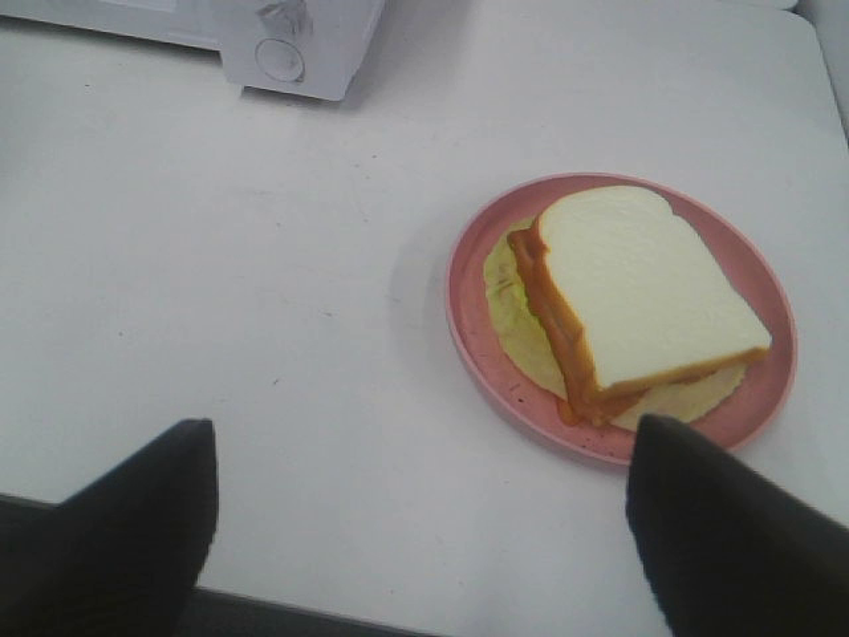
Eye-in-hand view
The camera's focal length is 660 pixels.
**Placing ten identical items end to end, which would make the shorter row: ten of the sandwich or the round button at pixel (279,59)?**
The round button.

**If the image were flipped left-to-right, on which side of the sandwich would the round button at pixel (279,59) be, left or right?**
Right.

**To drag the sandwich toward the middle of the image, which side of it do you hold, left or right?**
Left.

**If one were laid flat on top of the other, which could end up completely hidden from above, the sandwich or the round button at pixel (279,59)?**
The round button.

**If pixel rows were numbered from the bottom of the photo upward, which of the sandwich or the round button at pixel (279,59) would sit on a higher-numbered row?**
The round button.

